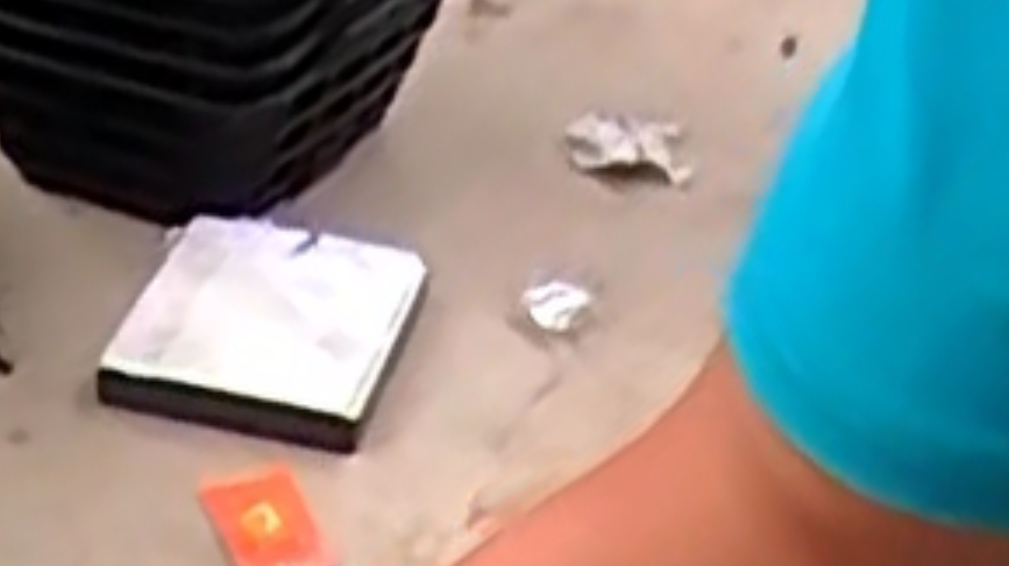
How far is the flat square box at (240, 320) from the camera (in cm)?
124.4
